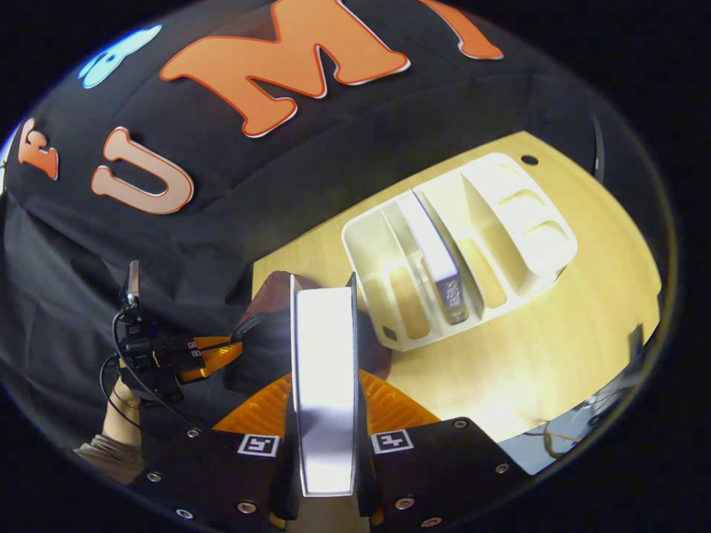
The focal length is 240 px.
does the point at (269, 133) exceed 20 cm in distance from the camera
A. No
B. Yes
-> B. Yes
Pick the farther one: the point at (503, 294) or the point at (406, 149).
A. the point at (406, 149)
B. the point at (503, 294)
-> A. the point at (406, 149)
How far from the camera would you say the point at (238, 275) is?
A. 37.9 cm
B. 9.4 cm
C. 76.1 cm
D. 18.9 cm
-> C. 76.1 cm
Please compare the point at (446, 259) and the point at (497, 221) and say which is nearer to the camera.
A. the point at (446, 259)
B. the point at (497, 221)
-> A. the point at (446, 259)
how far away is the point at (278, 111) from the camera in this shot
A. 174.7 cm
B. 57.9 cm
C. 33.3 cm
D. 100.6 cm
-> C. 33.3 cm
